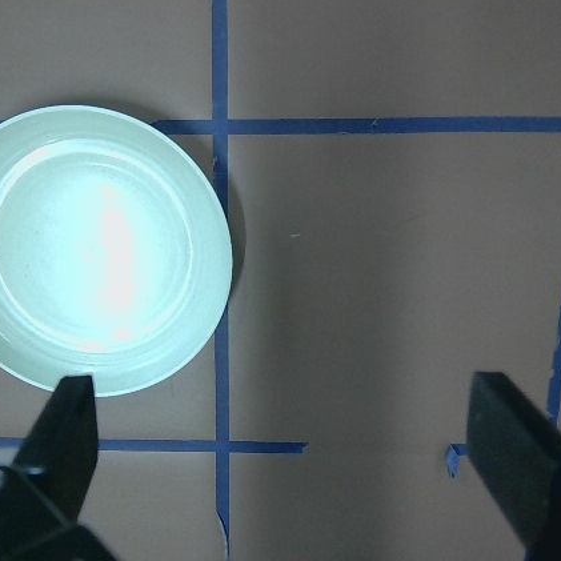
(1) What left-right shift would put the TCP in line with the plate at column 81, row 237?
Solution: 12.2 cm to the left.
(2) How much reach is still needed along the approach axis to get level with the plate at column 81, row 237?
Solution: About 26.3 cm.
